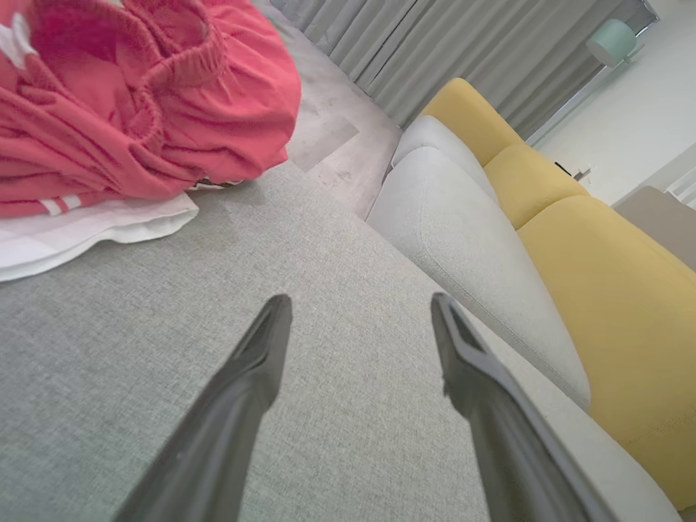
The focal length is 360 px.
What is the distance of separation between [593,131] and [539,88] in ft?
3.423

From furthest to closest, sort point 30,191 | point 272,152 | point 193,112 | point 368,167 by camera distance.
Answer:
point 368,167, point 272,152, point 193,112, point 30,191

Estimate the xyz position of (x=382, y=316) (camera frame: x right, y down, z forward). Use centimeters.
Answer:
(2.9, 4.6, 29.1)

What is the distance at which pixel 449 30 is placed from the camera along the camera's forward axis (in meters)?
3.097

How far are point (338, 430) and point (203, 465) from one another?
14.6 cm

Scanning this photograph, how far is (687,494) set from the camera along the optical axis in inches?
27.00

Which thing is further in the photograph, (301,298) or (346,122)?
(346,122)

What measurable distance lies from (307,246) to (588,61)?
384.6cm

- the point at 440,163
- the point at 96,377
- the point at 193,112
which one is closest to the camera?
the point at 96,377

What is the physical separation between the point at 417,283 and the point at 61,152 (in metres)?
0.320

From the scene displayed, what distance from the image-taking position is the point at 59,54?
173 mm

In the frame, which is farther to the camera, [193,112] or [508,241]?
[508,241]

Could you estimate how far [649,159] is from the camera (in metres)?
1.685

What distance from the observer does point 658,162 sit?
1617 mm

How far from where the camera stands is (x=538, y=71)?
3103 millimetres

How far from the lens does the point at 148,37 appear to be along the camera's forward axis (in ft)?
0.576

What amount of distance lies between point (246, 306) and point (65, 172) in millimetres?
106

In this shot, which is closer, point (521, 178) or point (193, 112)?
point (193, 112)

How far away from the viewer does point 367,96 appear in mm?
3297

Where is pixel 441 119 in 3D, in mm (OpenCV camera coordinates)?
(706, -1071, 2693)

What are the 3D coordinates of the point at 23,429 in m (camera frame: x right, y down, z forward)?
(-0.112, 0.058, 0.118)

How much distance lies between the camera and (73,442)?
0.405 ft

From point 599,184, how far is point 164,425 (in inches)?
92.19
